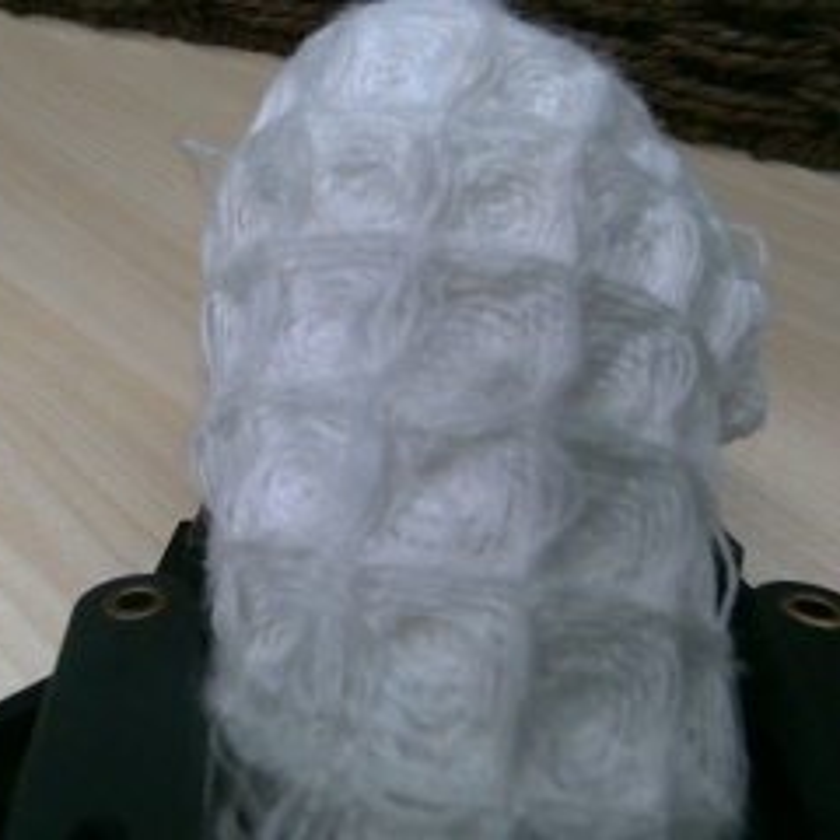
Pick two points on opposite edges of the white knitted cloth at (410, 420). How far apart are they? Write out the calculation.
Physical span ≈ 5.9 cm
Opposite edges: (204, 420), (757, 420)
Span in pixels = 757 - 204 = 553 px
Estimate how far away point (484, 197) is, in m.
0.066
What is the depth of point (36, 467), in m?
0.144
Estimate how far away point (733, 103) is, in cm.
15.8
